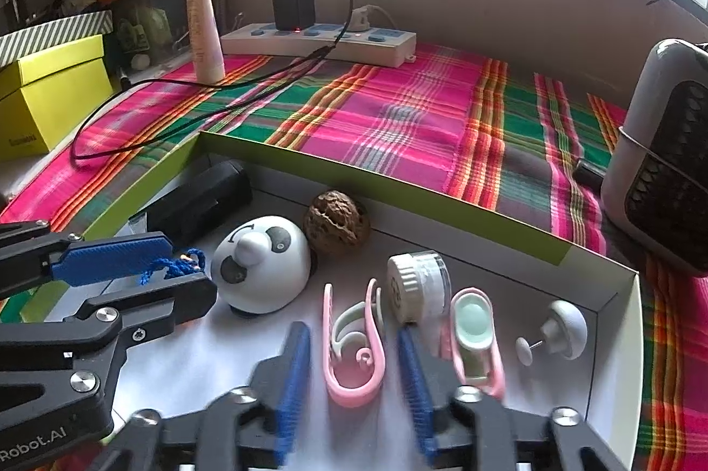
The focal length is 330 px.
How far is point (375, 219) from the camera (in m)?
0.158
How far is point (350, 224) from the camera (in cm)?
13.8
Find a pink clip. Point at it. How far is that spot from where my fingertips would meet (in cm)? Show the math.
Where the fingertips would meet: at (354, 339), depth: about 12.9 cm
Pink clip: at (354, 382), depth: about 10.7 cm
Ahead = object depth - fingertip depth = 10.7 - 12.9 = -2.2 cm
Right of the fingertips: about 0.0 cm
Down from the fingertips: about 0.9 cm
Straight-line distance = sqrt(ahead^2 + right^2 + down^2) = sqrt((-2.2)^2 + 0.0^2 + 0.9^2) = 2.4 cm
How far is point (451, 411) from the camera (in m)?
0.074
